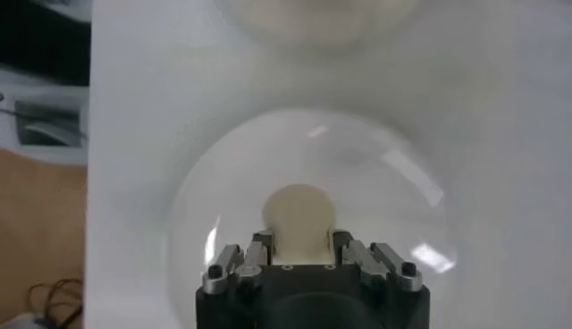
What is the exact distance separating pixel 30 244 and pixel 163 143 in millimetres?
1051

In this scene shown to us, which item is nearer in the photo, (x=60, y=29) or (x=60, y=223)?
(x=60, y=29)

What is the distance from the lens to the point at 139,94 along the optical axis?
12.73 inches

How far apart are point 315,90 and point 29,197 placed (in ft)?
3.780

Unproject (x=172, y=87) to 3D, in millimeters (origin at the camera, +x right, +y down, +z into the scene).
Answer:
(-129, -92, 325)

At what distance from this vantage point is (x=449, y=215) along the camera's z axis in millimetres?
341

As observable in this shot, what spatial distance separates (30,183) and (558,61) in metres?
1.383

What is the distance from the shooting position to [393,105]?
337 millimetres

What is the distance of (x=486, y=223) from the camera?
1.132ft

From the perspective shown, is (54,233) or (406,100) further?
(54,233)

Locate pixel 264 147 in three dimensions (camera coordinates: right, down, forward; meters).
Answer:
(-0.026, -0.025, 0.315)

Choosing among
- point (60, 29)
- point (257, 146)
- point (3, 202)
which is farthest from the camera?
point (3, 202)

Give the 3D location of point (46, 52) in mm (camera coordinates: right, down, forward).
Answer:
(-560, -272, 673)

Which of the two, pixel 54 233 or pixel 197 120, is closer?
pixel 197 120

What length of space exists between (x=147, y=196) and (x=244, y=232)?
0.115 metres

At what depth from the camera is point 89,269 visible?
32.1 centimetres

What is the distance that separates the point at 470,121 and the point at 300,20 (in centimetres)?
22.8

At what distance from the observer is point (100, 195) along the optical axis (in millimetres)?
322

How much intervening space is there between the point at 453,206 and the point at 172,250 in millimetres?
321

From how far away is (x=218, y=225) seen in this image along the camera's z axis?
32.2 centimetres

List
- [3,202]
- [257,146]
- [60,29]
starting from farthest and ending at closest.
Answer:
[3,202] → [60,29] → [257,146]

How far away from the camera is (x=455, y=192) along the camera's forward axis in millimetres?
343

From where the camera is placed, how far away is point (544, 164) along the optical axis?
1.139 ft
